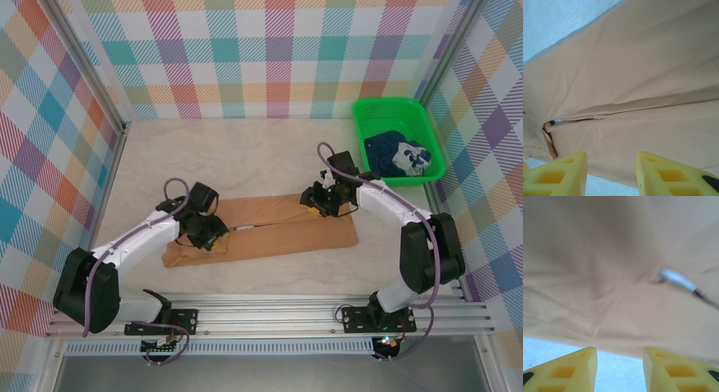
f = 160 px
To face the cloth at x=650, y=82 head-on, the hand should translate 4.1 centimeters to the right and 1.7 centimeters up.
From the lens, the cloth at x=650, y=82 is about 16.0 centimeters away.
